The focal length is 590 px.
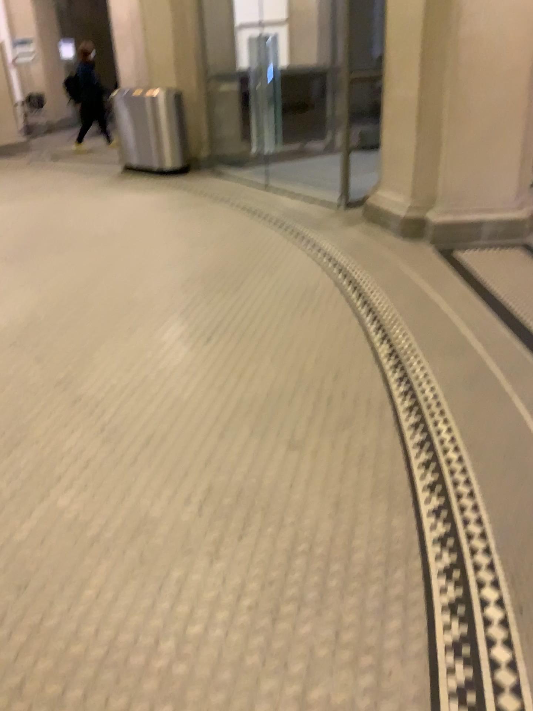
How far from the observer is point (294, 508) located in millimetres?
1923

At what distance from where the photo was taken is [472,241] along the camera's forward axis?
4.38m

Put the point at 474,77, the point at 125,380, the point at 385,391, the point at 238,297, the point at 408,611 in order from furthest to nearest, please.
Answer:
1. the point at 474,77
2. the point at 238,297
3. the point at 125,380
4. the point at 385,391
5. the point at 408,611

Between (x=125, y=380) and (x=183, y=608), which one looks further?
(x=125, y=380)

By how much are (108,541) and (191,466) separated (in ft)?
1.38

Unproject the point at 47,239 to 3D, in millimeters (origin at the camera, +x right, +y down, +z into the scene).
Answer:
(-1848, -922, 4988)

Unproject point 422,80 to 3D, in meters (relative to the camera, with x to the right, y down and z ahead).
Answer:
(1.13, -1.93, 4.25)

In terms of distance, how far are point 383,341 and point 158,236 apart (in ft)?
8.51

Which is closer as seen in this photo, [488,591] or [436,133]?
[488,591]

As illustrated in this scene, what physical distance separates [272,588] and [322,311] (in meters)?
1.95

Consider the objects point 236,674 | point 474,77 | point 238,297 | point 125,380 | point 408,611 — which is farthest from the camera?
point 474,77

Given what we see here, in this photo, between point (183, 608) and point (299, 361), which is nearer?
point (183, 608)

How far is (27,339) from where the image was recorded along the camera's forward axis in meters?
3.20

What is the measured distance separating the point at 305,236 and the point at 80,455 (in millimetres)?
2970

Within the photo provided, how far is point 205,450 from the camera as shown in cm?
223

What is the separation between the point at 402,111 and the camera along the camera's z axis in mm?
4539

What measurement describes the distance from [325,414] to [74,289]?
2178 millimetres

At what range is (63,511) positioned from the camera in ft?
6.44

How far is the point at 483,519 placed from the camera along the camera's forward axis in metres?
1.84

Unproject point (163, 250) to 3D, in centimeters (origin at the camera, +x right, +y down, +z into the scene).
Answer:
(-79, -76, 456)

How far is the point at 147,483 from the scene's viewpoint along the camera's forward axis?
207cm

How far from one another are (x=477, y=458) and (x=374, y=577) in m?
0.68

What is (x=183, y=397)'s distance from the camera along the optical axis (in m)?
2.58
